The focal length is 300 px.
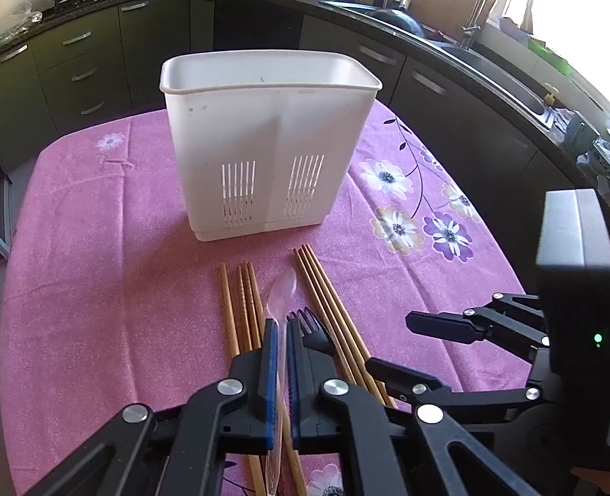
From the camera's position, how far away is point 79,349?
18.9 cm

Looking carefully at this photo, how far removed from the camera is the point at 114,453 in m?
0.046

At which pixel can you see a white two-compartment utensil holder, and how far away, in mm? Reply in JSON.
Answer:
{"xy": [268, 150], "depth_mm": 200}

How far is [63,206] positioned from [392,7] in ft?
4.226

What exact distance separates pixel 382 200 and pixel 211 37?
143.1cm

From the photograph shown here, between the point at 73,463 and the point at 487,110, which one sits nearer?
the point at 73,463

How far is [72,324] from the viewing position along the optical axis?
0.650 feet

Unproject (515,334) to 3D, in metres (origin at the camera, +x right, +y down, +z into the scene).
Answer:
(0.126, 0.049, 0.141)

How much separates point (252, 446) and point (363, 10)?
122.9 centimetres

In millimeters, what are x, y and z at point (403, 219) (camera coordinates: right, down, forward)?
(114, -33, 335)

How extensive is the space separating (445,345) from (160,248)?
0.286 m

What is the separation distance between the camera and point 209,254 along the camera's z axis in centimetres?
26.5

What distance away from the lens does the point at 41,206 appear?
0.256 metres

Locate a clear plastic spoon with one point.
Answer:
(281, 297)

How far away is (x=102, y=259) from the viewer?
239 mm

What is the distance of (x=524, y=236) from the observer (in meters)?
0.632

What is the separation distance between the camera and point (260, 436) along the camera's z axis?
0.063 meters

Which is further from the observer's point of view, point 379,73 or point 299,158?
point 379,73

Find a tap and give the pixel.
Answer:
(480, 3)

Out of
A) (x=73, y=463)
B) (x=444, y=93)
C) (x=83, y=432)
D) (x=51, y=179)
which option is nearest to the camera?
(x=73, y=463)
